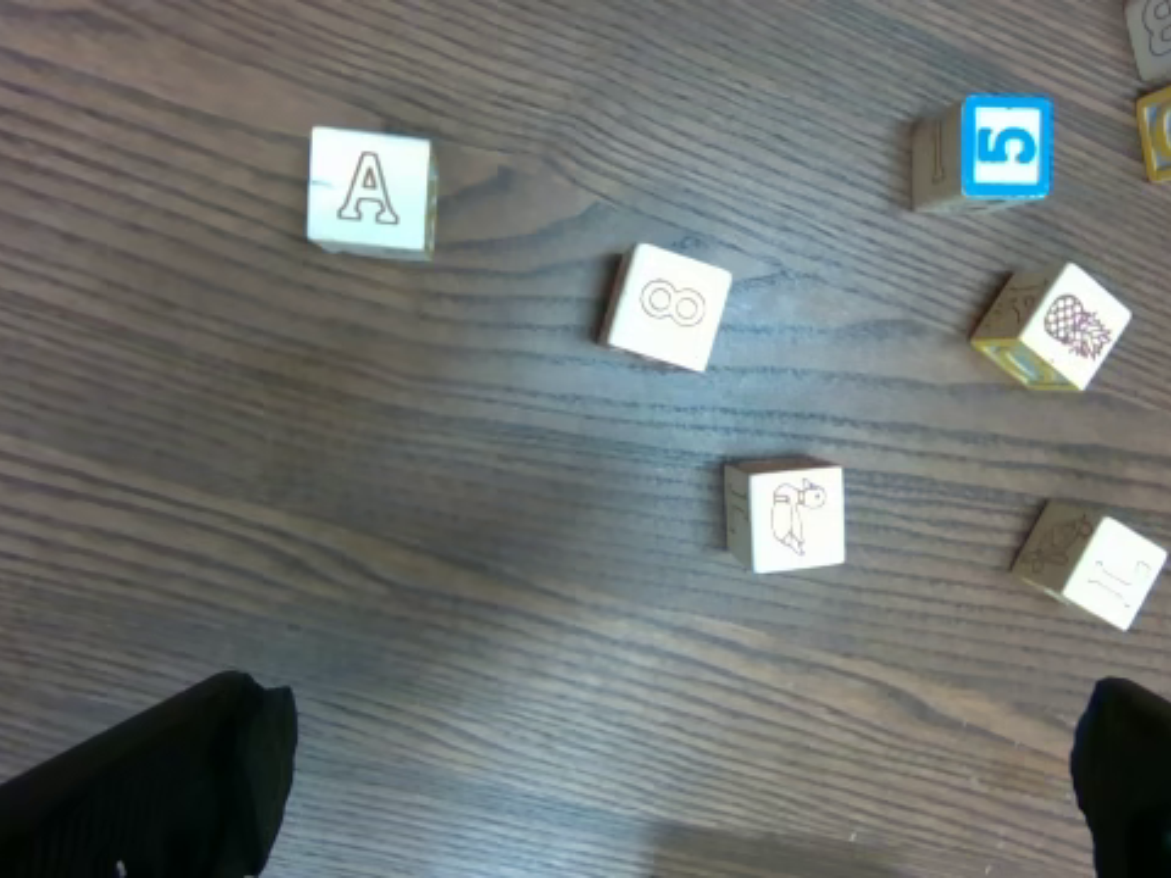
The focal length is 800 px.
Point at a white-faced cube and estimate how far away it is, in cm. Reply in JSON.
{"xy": [374, 169], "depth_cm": 20.8}
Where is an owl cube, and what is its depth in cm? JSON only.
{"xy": [1052, 328], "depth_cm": 25.0}
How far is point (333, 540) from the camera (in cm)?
24.4
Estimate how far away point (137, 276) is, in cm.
22.7
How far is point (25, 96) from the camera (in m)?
0.218
